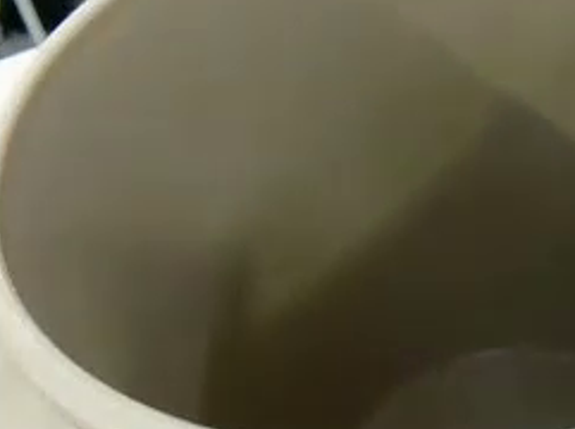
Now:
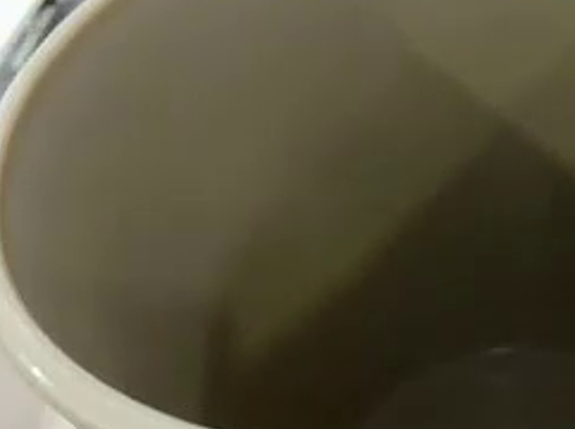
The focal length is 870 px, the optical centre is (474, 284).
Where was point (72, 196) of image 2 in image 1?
on the gripper
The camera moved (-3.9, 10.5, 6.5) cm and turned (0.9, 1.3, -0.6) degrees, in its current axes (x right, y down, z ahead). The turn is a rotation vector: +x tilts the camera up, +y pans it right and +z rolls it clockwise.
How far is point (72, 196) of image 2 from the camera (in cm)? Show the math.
In image 1: it moves with the camera, so can't triangulate
Depth ≈ 8.5 cm
